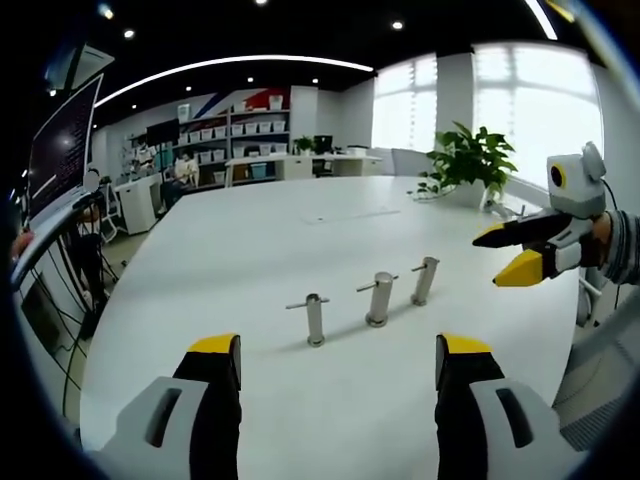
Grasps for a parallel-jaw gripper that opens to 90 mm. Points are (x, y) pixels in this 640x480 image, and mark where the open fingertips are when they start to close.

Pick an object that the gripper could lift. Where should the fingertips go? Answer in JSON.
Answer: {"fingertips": [[269, 321], [348, 321]]}

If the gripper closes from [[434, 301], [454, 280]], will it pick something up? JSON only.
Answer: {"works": false, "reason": "misses"}

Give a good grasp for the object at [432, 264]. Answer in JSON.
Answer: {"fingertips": [[414, 278], [438, 281]]}

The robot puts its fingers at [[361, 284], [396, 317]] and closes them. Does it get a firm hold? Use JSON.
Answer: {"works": true}

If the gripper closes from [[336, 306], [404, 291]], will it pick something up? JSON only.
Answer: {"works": true}

